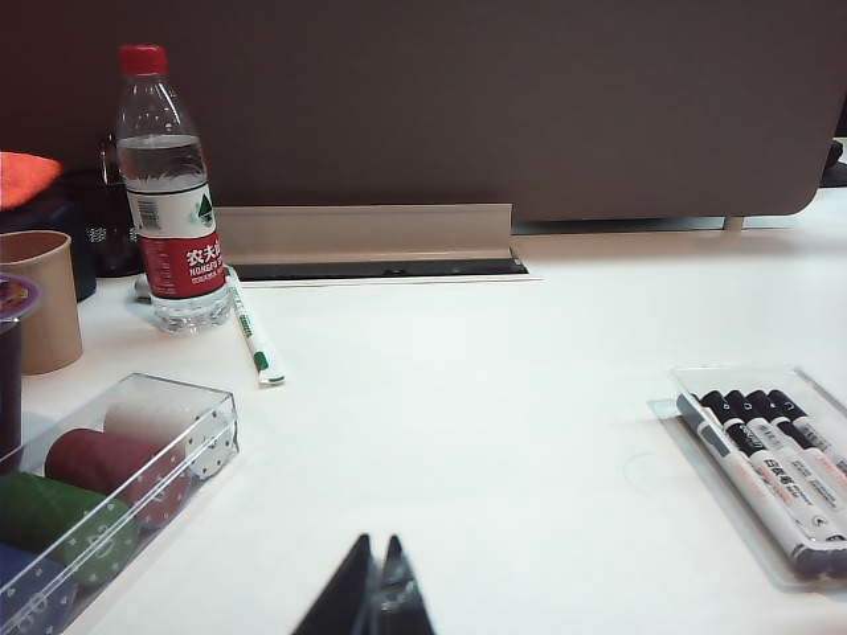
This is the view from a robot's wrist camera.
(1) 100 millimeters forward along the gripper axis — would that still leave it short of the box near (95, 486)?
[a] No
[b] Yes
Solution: [b]
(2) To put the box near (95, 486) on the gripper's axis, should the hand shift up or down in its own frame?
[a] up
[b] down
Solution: [b]
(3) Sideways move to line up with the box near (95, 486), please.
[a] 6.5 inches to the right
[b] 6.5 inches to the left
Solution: [b]
